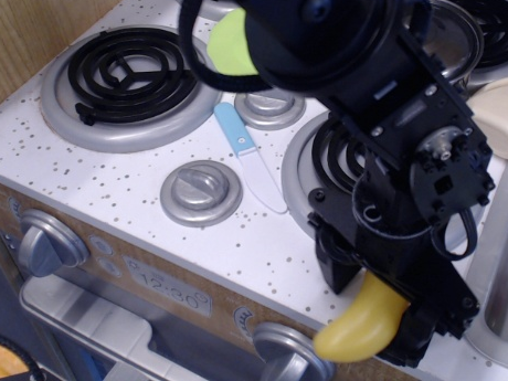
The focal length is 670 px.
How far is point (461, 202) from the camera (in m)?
0.278
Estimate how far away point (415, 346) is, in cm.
35.2
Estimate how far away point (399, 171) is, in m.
0.269
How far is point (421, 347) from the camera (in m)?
0.351
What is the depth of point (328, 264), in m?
0.365
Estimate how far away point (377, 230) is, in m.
0.290
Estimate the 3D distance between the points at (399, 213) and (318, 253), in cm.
9.8
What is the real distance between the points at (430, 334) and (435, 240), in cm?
4.6
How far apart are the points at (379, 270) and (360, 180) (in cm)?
5.1
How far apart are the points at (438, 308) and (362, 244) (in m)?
0.048
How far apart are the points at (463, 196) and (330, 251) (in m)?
0.102
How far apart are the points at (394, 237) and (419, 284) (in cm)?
4.8
